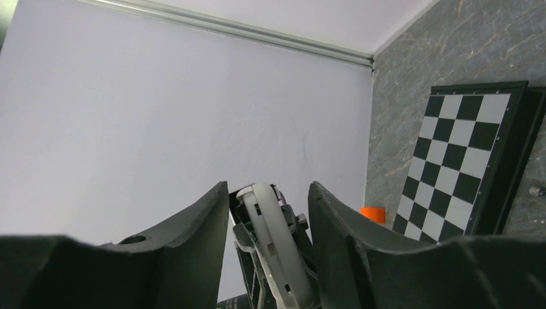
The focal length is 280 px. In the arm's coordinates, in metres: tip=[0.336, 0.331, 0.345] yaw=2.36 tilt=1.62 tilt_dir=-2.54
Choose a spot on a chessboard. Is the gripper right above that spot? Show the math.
Chessboard: at (463, 154)
Spot straight below the gripper: right of the picture
Offset right in the picture ~ -0.069 m
Offset up in the picture ~ 0.190 m
Picture right, in the arm's axes = (cos(yaw), sin(yaw)) = (cos(2.36), sin(2.36)) = (-0.710, 0.704)
Picture up, in the arm's axes = (-sin(yaw), cos(yaw)) = (-0.704, -0.710)
Move = offset right * picture right + offset up * picture up = -0.069 * (-0.710, 0.704) + 0.190 * (-0.704, -0.710) = (-0.085, -0.183) m
Target = tip + move = (0.336, 0.331) + (-0.085, -0.183) = (0.251, 0.148) m
Distance to move = sqrt((-0.085)**2 + (-0.183)**2) = 0.202 m
Lined up (within 0.02 m)? 0.202 >= 0.02, so no
